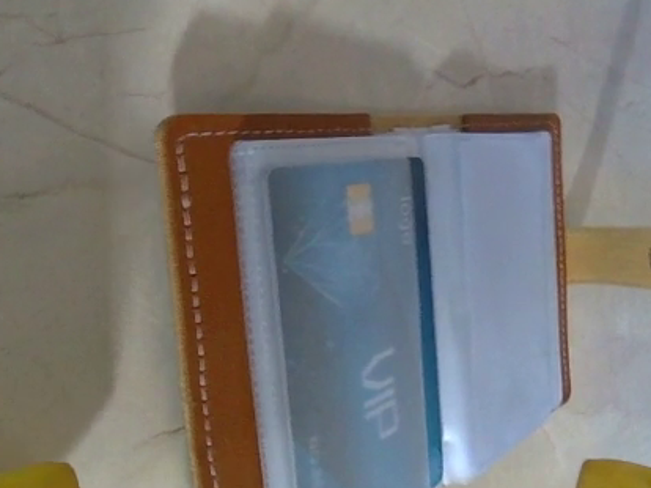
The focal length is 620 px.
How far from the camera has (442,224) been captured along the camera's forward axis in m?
0.16

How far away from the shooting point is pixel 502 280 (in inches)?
7.16

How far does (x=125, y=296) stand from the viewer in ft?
0.35

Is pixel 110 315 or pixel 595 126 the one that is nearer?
pixel 110 315

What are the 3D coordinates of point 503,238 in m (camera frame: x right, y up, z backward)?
(0.053, 0.002, -0.182)

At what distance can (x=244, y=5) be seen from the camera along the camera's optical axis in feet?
0.41

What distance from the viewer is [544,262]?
7.99 inches

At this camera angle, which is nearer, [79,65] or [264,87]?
[79,65]

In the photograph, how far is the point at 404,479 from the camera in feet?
0.49

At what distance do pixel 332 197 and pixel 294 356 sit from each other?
0.03 metres

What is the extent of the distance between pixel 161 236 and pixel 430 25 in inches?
4.03

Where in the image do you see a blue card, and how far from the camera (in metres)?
[354,356], 0.134 metres

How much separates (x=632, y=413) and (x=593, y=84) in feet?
0.53

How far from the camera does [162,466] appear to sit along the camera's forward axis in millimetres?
112

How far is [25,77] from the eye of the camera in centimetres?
9.5

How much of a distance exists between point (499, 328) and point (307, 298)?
8.1cm

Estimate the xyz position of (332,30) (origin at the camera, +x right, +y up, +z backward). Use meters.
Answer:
(0.002, 0.049, -0.144)

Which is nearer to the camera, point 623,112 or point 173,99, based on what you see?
point 173,99
